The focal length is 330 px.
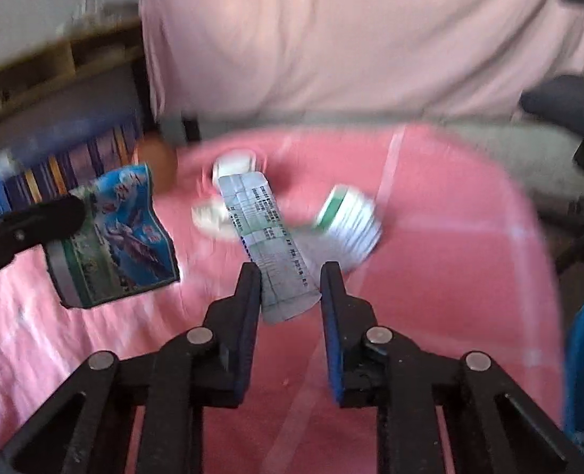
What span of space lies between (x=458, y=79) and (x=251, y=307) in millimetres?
1060

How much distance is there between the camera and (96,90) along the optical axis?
1.20m

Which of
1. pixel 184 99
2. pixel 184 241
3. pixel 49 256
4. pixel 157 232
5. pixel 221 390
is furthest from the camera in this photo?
pixel 184 99

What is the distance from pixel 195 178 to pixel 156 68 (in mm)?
1098

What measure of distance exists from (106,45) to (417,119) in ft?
3.99

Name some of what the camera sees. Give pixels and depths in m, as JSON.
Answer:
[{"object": "white lid", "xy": [208, 218], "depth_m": 0.237}]

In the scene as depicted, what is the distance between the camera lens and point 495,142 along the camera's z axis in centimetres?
96.8

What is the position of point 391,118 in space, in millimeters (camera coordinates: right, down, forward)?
(358, -415, 1072)

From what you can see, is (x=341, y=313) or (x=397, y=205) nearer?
(x=341, y=313)

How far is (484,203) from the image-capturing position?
0.21 metres

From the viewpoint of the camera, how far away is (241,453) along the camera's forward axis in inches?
4.50

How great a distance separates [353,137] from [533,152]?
103.9cm

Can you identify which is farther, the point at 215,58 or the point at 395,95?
the point at 215,58

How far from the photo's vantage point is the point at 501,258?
6.76 inches

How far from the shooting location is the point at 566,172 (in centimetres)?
88.9

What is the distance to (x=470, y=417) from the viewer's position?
0.05 m

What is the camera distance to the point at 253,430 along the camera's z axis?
122 millimetres

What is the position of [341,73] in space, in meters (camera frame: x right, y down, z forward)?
(0.173, -0.558, 1.012)
